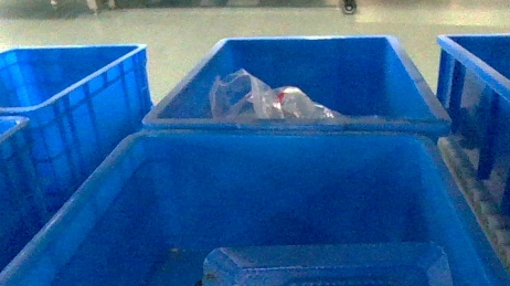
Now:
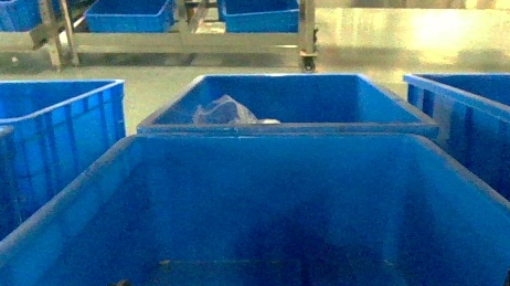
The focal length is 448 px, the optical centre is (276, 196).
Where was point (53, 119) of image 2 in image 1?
[71, 101]
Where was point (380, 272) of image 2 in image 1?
hidden
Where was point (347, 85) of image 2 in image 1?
[374, 52]
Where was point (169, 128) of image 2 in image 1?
[172, 124]
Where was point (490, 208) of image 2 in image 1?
[471, 250]
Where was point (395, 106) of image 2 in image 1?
[414, 89]
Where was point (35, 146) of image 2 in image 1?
[54, 130]
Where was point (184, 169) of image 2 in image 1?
[188, 165]
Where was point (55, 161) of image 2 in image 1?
[76, 141]
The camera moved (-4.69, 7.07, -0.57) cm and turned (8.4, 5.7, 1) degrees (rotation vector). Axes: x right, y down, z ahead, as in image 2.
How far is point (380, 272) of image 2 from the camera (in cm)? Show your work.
Match in image 1: hidden, so can't triangulate
Estimated depth ~ 50.3 cm
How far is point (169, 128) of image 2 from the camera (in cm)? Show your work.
Match in image 1: (172, 124)
Lens distortion: small
Corrected for the turn = (172, 124) rotated by (-8.4, -5.7, -1) degrees = (125, 191)
Shift in y = 191 - 128 = 63 px
Pixels from centre = 191 - 196 = -5 px
Depth = (focal length * move down - pixels from centre * move ahead) / shift = (448 * 7.07 - (-5) * (-0.57)) / 63 = (3167.36 - 2.85) / 63 = 3164.51 / 63 = 50.2 cm
